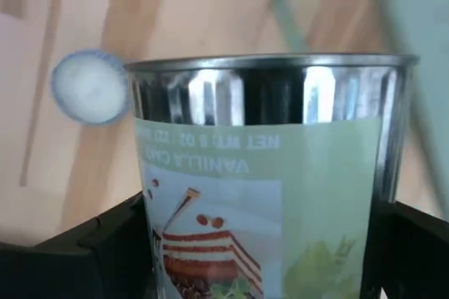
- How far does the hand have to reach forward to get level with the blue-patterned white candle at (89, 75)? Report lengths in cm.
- 13.3cm.
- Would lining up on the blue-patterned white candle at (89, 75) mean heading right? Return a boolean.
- False
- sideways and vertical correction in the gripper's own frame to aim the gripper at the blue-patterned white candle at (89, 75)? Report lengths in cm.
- 13.1cm left / 3.6cm up.
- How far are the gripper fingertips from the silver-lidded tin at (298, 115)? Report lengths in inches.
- 2.4in.
